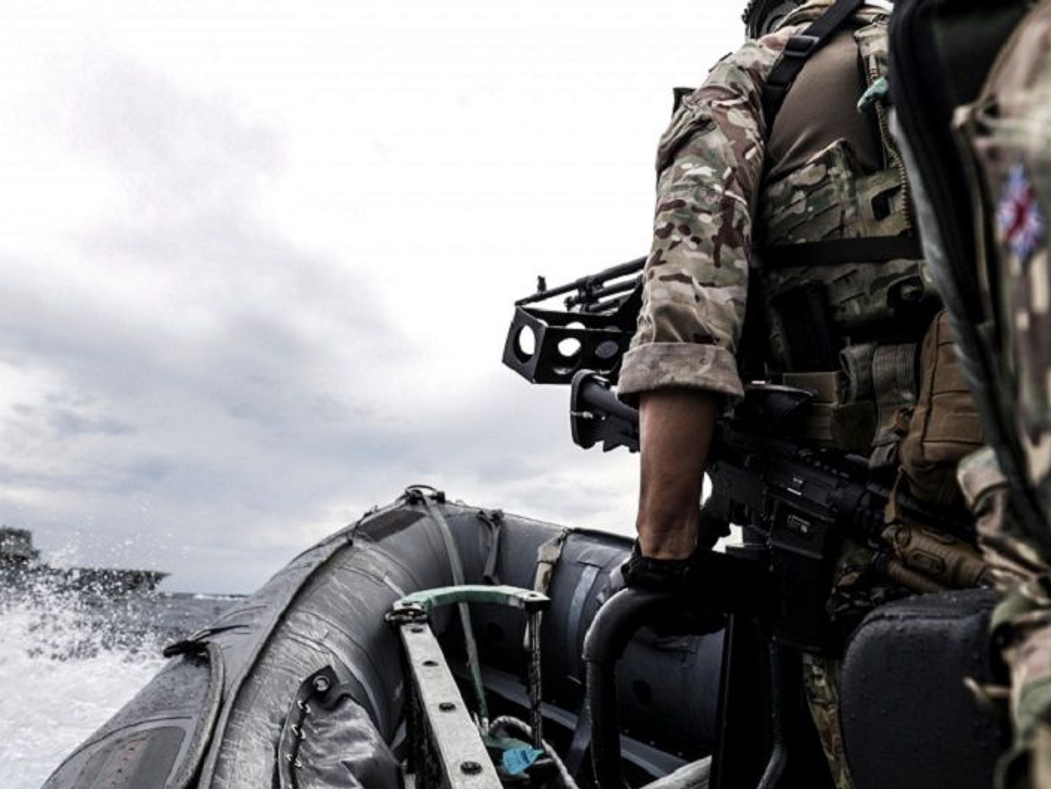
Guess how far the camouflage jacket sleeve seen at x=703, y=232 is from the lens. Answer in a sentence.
From the viewpoint of this photo, the camouflage jacket sleeve seen at x=703, y=232 is 1159 millimeters away.
